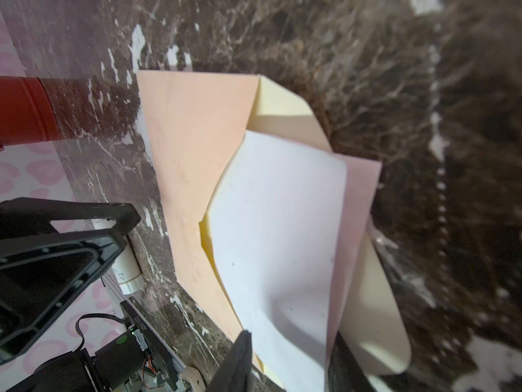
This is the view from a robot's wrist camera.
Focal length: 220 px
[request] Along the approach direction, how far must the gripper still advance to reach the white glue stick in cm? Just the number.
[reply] 14.3
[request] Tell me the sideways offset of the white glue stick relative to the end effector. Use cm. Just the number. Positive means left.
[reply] 19.5
